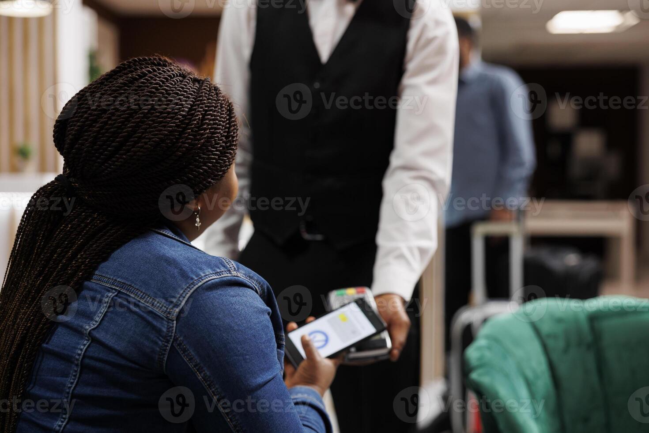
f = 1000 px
[request] How far is the black suitcase at (563, 272) to the black trousers at (465, 270)?
[reply] 0.60 m.
[request] Now determine: the shirt cuff at (394, 282) or the black suitcase, which is farther from the camera?
[reply] The black suitcase.
